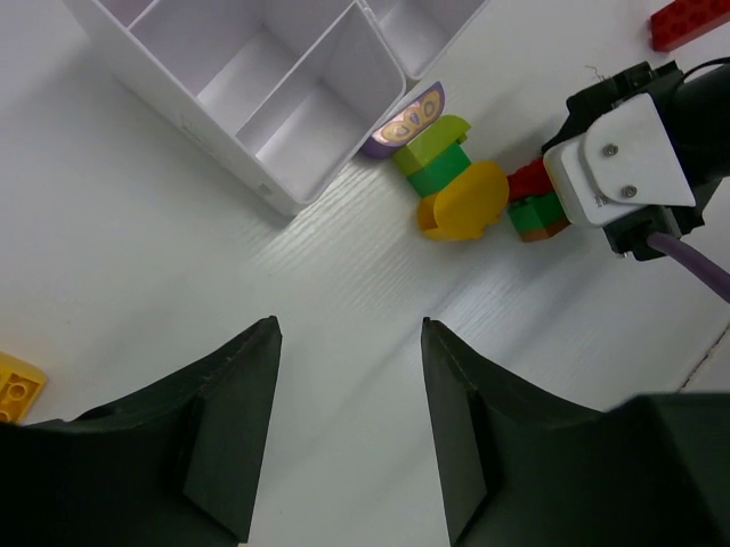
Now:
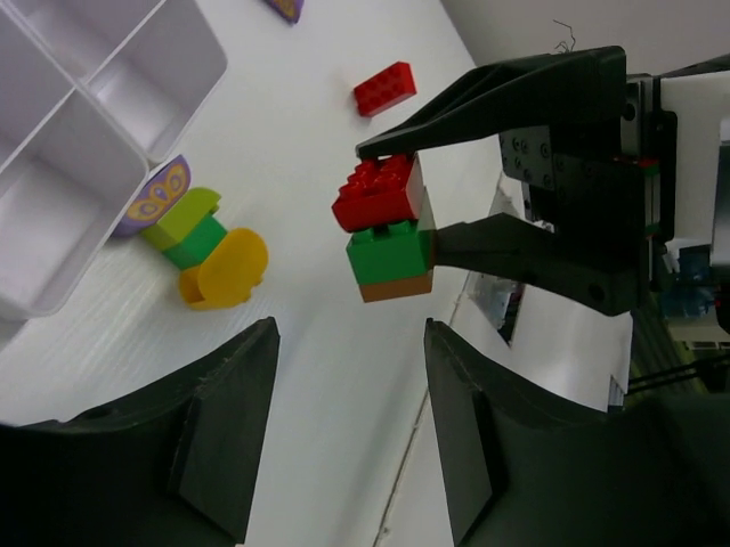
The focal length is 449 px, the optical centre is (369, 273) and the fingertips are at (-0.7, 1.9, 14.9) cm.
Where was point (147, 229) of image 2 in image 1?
[397, 151]
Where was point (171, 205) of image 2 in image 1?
[422, 130]
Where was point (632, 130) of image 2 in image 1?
out of view
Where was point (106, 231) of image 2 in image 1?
[357, 143]
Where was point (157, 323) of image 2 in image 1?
[393, 242]
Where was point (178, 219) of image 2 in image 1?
[426, 144]
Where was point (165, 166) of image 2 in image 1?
[423, 93]
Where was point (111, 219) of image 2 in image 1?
[364, 132]
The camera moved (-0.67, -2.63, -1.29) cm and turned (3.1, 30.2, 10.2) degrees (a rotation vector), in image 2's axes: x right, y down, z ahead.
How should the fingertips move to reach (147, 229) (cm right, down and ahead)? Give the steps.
Same point in image 1: (397, 151)
Lens distortion: small
Without the rotation = (397, 151) rotated by (-3.1, -30.2, -10.2) degrees = (122, 183)
Shift in y = 183 - 229 = -46 px
Pixels from centre = 183 - 273 = -90 px
Depth = (focal length * move down - pixels from centre * move ahead) / shift = (449 * (-2.63) - (-90) * (-1.29)) / (-46) = (-1180.87 - 116.1) / (-46) = -1296.97 / (-46) = 28.2 cm
Right of the camera = (x - centre x) * depth / focal length = (147 - 369) * 28.2 / 449 = -13.9 cm
Down from the camera = (y - centre y) * depth / focal length = (229 - 273) * 28.2 / 449 = -2.8 cm
From the fingertips = (right, down, depth) - fingertips = (-13.9, -2.8, 28.2) - (-0.7, 1.9, 14.9) = (-13.2, -4.7, 13.3) cm
Between the fingers? no
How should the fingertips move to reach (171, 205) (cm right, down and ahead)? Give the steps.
Same point in image 1: (422, 130)
Lens distortion: small
Without the rotation = (422, 130) rotated by (-3.1, -30.2, -10.2) degrees = (149, 159)
Shift in y = 159 - 205 = -46 px
Pixels from centre = 159 - 273 = -114 px
Depth = (focal length * move down - pixels from centre * move ahead) / shift = (449 * (-2.63) - (-114) * (-1.29)) / (-46) = (-1180.87 - 147.06) / (-46) = -1327.93 / (-46) = 28.9 cm
Right of the camera = (x - centre x) * depth / focal length = (171 - 369) * 28.9 / 449 = -12.7 cm
Down from the camera = (y - centre y) * depth / focal length = (205 - 273) * 28.9 / 449 = -4.4 cm
From the fingertips = (right, down, depth) - fingertips = (-12.7, -4.4, 28.9) - (-0.7, 1.9, 14.9) = (-12.0, -6.3, 14.0) cm
Between the fingers? no
